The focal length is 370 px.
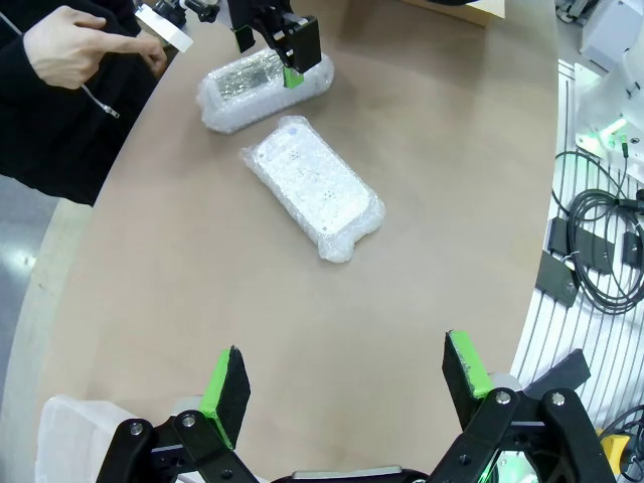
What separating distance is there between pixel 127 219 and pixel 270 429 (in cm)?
32.7

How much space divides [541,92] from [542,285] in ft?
1.022

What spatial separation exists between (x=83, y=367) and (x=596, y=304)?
0.822 meters

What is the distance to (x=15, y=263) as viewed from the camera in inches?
54.64

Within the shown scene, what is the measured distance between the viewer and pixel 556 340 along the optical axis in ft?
1.697

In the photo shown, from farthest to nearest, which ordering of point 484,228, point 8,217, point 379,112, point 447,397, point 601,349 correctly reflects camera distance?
point 8,217
point 601,349
point 379,112
point 484,228
point 447,397

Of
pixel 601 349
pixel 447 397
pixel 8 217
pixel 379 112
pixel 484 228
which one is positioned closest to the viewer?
pixel 447 397

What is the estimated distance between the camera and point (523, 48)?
0.470 meters

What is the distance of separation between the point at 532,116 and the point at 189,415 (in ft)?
1.793

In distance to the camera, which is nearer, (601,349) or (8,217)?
(601,349)

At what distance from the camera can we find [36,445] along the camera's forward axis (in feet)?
1.277

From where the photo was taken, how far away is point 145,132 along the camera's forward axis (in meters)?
0.472

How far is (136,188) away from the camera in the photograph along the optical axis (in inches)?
17.90

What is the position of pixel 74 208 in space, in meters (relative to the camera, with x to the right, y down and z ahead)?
(-1.132, -0.170, 1.400)

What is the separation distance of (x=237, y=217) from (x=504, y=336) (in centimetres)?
35.5

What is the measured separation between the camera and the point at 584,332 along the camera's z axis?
51.4cm

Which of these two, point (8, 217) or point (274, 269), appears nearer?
point (274, 269)

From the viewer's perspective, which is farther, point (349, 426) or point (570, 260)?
point (570, 260)

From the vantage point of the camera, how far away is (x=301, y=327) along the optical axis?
1.336 feet

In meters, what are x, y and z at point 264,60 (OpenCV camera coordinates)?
(-0.074, -0.239, 0.426)

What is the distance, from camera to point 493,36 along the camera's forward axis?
0.476 m

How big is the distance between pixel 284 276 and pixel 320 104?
0.233m

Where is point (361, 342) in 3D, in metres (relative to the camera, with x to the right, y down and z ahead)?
(0.045, 0.109, 0.400)
